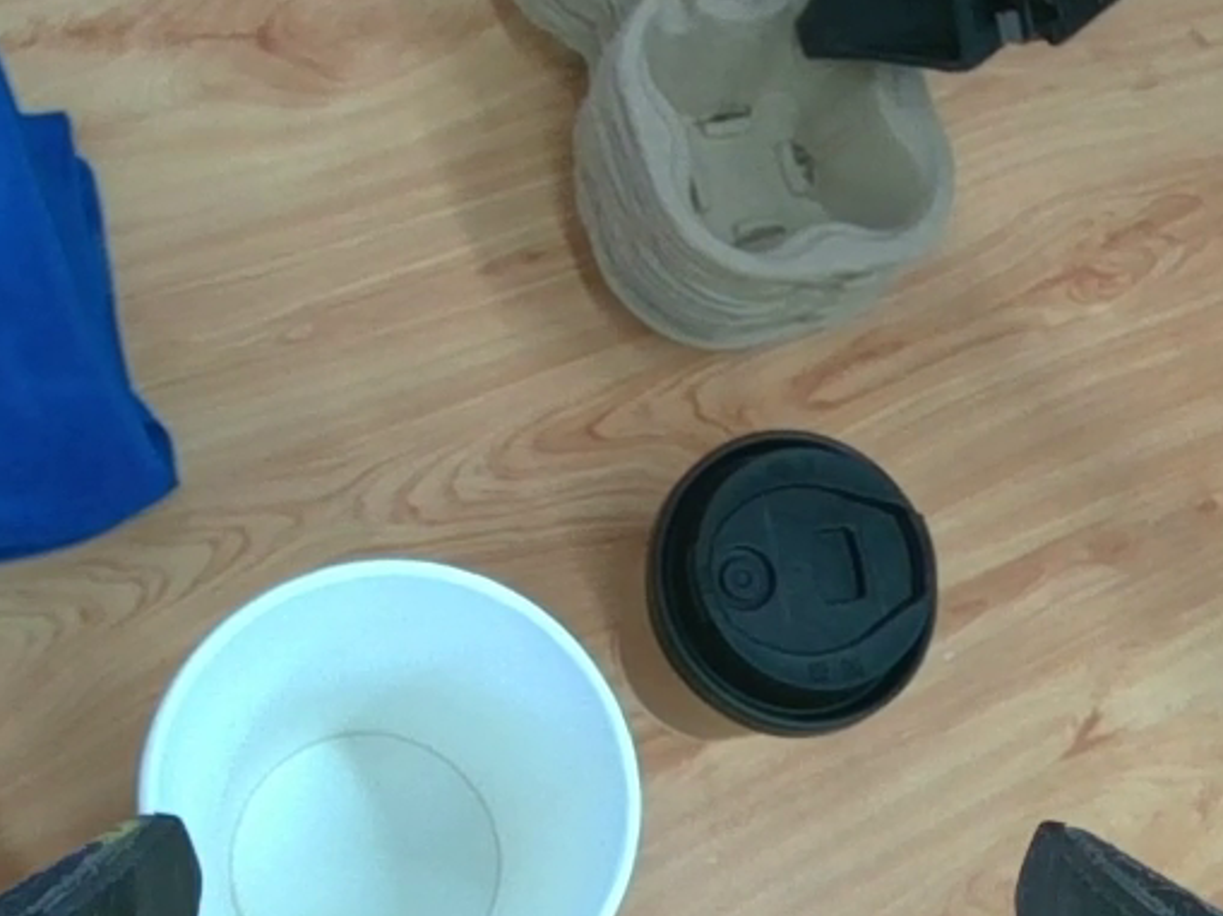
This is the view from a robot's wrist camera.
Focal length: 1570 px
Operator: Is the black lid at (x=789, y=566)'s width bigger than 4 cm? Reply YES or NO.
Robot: YES
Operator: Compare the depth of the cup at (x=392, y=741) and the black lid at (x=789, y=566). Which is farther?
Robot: The black lid, by depth.
